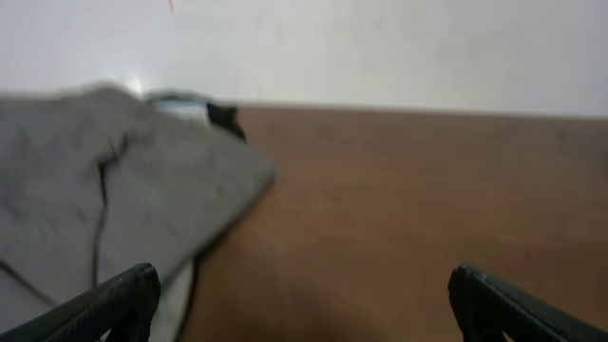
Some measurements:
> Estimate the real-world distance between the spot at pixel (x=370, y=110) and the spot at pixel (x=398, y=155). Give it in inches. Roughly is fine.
Straight line: 7 inches.
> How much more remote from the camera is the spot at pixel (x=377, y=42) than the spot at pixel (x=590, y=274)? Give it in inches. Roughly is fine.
The spot at pixel (x=377, y=42) is 10 inches farther back.
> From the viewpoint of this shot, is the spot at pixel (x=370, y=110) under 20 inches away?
no
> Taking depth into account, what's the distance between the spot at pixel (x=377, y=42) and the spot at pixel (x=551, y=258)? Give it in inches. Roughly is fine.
Just about 16 inches.
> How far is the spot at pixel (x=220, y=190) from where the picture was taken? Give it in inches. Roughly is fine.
I'd estimate 13 inches.
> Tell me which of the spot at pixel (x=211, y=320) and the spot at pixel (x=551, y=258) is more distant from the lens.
Looks like the spot at pixel (x=551, y=258).
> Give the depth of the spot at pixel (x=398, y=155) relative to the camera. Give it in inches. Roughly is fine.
19 inches.
